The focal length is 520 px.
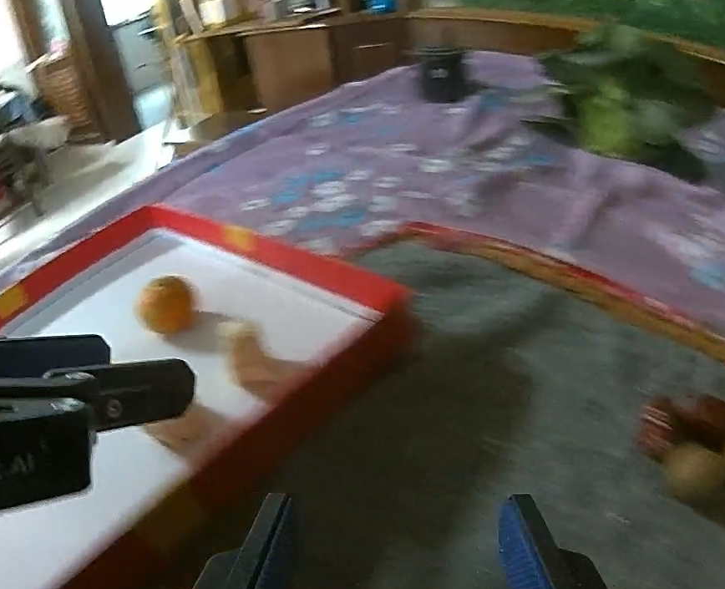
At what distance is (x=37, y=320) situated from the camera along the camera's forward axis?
0.315 metres

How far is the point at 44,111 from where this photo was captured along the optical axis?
3567mm

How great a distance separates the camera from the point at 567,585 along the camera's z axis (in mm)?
73

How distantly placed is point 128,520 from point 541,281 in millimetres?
222

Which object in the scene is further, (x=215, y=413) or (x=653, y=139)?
(x=653, y=139)

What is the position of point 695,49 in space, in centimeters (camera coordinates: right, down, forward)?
(76.3, -62.3, 94.0)

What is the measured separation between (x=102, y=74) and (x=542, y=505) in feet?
13.052

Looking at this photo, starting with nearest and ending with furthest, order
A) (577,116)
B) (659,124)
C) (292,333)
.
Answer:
(292,333)
(659,124)
(577,116)

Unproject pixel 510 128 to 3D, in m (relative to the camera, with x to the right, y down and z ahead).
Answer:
(0.139, -0.164, 0.465)

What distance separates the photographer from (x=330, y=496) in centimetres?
18.2

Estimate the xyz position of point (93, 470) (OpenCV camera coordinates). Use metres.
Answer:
(-0.121, 0.073, 0.196)

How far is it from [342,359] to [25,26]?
5.033 metres

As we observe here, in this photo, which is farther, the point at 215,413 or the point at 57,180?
the point at 57,180

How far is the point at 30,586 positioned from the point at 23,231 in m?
3.019

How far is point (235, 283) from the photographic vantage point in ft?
0.994

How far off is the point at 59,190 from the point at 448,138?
10.629ft

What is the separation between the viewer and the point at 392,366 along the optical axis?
231 millimetres

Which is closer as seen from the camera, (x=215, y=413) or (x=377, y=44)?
(x=215, y=413)

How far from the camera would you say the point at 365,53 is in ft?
4.923

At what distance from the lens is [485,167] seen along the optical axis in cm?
40.1

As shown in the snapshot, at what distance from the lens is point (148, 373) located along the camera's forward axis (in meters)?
0.140

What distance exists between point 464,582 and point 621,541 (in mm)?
60

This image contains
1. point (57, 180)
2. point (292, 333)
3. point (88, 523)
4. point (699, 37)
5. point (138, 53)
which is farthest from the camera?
point (138, 53)
